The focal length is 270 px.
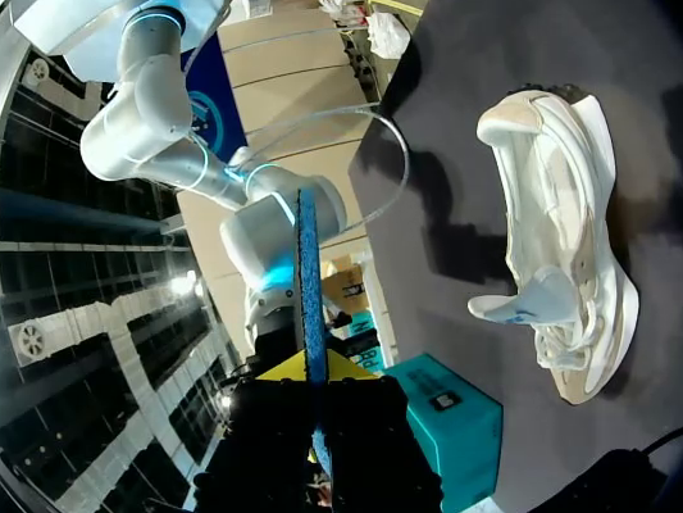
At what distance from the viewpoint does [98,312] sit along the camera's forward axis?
3226mm

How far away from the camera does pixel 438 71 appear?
0.311 m

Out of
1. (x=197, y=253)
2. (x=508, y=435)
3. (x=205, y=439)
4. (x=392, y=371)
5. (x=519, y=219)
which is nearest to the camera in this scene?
(x=519, y=219)

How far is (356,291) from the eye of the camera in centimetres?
161.4

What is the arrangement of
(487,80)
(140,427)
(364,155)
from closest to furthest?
(487,80) < (364,155) < (140,427)

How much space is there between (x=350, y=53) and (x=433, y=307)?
2529 mm

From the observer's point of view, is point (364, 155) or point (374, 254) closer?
point (364, 155)

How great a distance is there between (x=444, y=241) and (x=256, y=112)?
2090mm

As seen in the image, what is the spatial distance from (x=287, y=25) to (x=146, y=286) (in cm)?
578.2

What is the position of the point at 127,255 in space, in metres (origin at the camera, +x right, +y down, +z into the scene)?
(-4.535, 0.026, 4.457)

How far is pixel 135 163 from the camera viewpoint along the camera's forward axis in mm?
302

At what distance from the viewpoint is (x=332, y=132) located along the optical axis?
6.882 feet

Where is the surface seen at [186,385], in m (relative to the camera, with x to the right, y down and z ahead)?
(-3.644, 3.156, 5.200)

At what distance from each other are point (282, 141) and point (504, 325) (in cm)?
208.0

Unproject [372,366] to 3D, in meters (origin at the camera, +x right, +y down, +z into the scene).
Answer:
(0.204, 0.697, 1.623)

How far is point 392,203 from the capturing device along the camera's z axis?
685mm

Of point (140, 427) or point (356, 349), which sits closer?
point (356, 349)

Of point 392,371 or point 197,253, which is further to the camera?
point 197,253

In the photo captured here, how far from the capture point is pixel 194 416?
200.28 inches

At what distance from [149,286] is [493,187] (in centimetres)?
660.9

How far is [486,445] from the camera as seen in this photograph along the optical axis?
363 millimetres

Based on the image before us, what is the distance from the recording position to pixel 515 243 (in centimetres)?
18.4

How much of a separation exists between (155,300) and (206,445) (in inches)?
156.67
